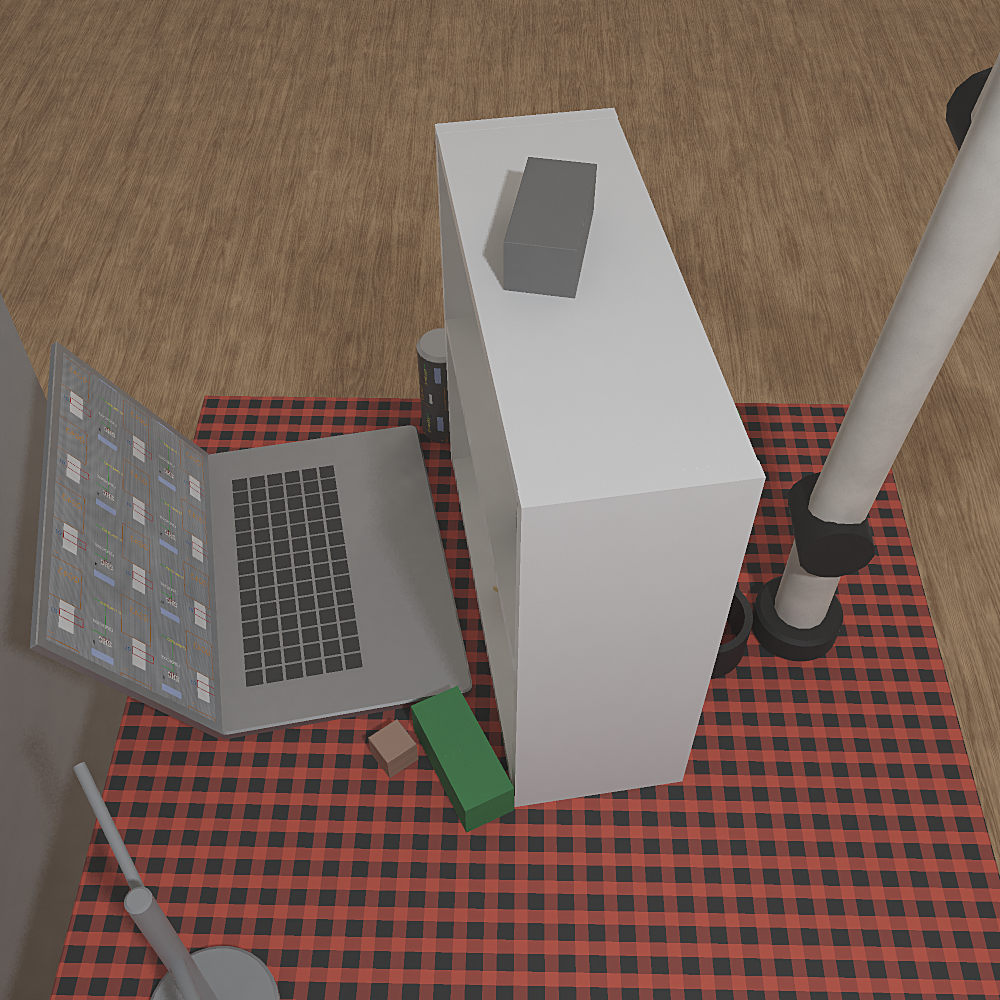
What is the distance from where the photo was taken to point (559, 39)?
308.5cm

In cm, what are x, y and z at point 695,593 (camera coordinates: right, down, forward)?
(13.7, 6.6, 80.2)

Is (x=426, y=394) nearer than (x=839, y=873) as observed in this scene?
No

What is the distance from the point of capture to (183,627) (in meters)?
1.080

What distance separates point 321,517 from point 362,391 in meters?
1.044

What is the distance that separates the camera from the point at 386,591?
45.60 inches

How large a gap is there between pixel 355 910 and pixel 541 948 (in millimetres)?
159

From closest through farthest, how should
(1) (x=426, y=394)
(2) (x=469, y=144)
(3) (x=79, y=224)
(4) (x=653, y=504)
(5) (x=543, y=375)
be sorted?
(4) (x=653, y=504) → (5) (x=543, y=375) → (2) (x=469, y=144) → (1) (x=426, y=394) → (3) (x=79, y=224)

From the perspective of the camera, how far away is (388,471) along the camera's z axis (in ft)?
4.137

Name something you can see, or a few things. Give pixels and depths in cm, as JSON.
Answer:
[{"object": "laptop", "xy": [238, 567], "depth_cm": 117.6}]

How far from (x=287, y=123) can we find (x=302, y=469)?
1829 millimetres

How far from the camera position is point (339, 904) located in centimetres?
96.8

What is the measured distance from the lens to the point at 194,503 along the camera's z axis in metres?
1.202

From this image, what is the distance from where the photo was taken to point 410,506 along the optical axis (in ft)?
4.032

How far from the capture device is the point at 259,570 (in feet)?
3.851

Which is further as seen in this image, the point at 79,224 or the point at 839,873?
the point at 79,224

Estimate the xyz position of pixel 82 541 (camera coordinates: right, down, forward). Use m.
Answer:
(-0.367, 0.037, 1.007)

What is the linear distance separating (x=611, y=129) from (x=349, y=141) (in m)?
1.957
